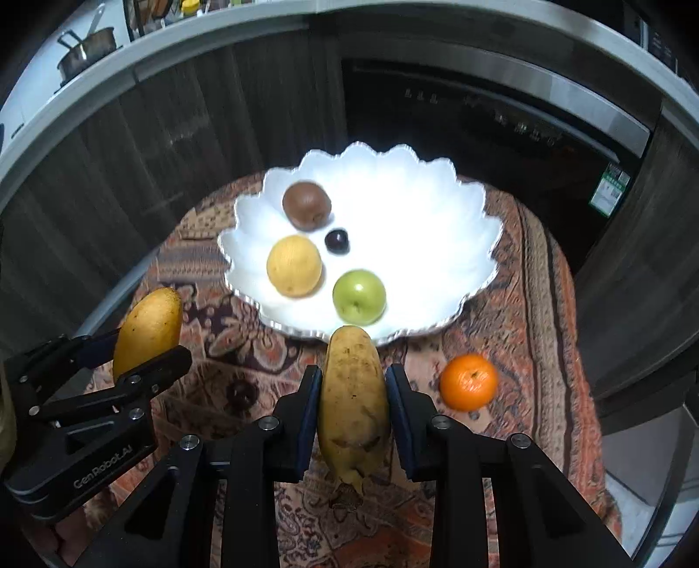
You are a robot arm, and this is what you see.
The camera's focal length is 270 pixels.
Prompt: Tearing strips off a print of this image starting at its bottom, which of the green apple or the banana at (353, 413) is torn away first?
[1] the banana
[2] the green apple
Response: 1

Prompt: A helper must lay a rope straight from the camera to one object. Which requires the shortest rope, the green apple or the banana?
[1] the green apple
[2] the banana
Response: 2

